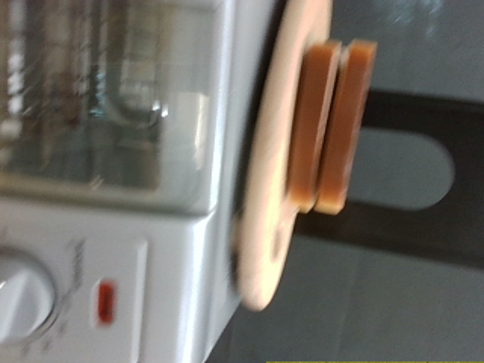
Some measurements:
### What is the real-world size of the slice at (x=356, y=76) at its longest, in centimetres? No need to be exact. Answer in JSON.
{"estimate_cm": 8}

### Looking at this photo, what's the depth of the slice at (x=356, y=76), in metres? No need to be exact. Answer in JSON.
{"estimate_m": 0.22}

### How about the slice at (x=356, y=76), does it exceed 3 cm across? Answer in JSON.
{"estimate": false}

